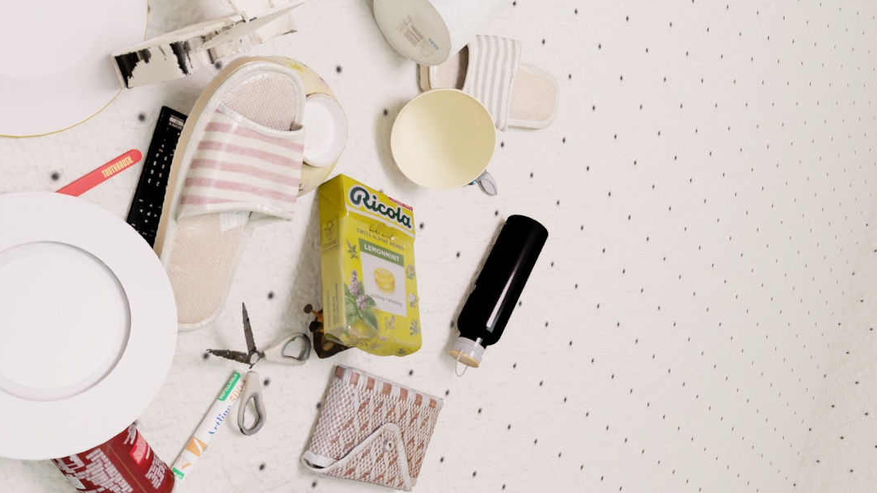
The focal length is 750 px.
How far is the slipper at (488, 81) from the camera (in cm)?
96.4
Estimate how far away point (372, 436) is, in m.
0.87
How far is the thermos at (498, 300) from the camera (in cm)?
99.9
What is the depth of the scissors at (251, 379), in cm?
75.6
